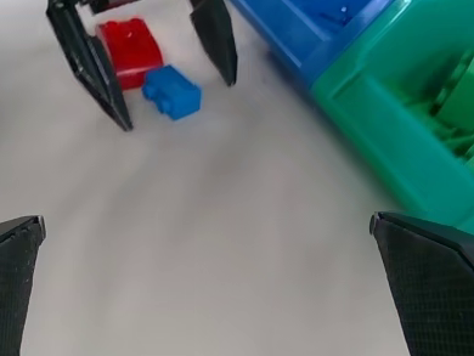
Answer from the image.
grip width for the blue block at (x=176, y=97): 25mm
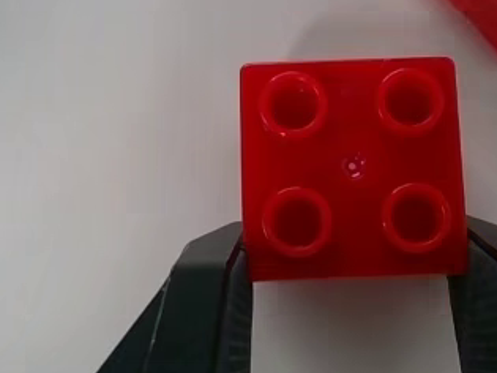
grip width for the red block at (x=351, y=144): 30mm
